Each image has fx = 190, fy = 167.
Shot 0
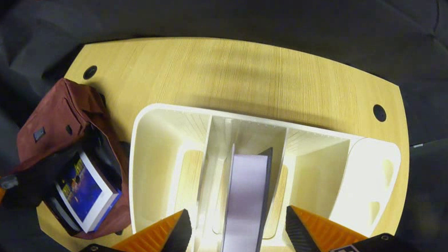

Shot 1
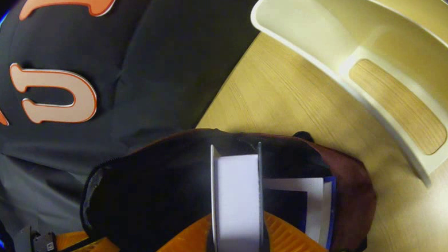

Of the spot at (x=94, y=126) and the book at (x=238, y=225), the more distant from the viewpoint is the spot at (x=94, y=126).
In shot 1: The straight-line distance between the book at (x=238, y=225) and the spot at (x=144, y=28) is 43.7 centimetres.
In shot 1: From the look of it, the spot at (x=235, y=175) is 13.2 centimetres from the camera.
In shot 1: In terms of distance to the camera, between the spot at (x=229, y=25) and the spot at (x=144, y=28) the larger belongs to the spot at (x=229, y=25).
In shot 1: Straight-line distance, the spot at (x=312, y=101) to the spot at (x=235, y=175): 26.5 centimetres.
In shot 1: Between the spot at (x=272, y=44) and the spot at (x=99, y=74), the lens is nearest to the spot at (x=99, y=74).
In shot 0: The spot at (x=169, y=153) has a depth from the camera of 32.0 centimetres.
